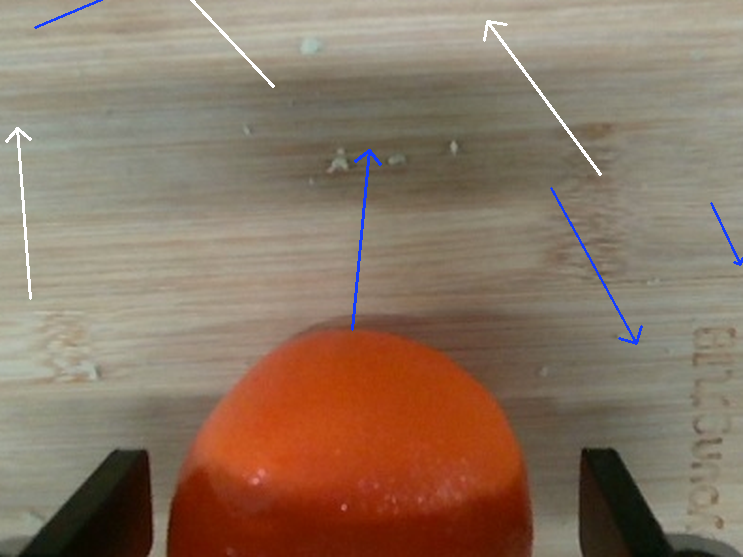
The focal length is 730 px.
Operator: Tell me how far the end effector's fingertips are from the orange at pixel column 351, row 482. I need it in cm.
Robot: 4.3
